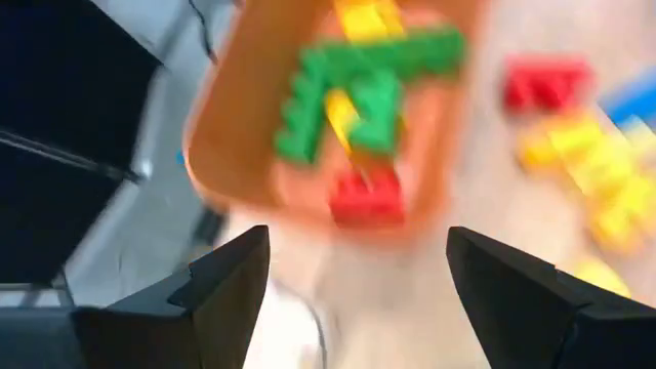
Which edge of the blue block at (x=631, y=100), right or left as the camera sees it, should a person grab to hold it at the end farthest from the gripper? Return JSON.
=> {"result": "right"}
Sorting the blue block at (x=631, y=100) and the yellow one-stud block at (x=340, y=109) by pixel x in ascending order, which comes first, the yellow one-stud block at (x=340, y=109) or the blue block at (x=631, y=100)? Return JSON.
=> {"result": "the yellow one-stud block"}
